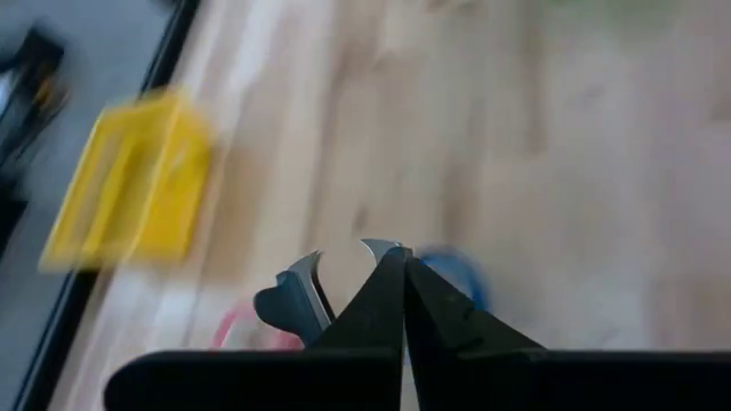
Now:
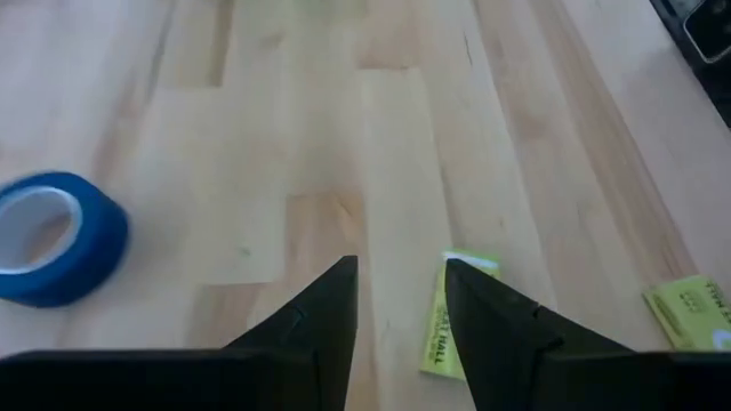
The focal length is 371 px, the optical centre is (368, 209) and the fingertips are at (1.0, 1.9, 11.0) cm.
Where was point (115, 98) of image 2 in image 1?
[443, 162]
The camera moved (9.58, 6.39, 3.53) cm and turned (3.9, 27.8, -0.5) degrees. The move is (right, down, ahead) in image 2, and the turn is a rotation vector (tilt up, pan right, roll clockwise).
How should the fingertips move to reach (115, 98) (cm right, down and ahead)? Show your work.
Same point in image 1: (443, 162)
Lens distortion: small
Corrected for the turn = (443, 162) rotated by (-3.9, -27.8, 0.5) degrees = (259, 187)
Shift in x = 259 - 115 = 144 px
Pixels from centre = 259 - 368 = -109 px
Depth = (focal length × move right - pixels from centre × move ahead) / shift = (371 × 9.58 - (-109) × 3.53) / 144 = (3554.18 - (-384.77)) / 144 = 3938.95 / 144 = 27.4 cm
Right of the camera ≈ -18.9 cm
Down from the camera ≈ -8.3 cm
Offset = (right, down, depth) - fingertips = (-18.9, -8.3, 27.4) - (1.0, 1.9, 11.0) = (-19.9, -10.2, 16.4) cm
Would the fingertips close on that exact spot? no
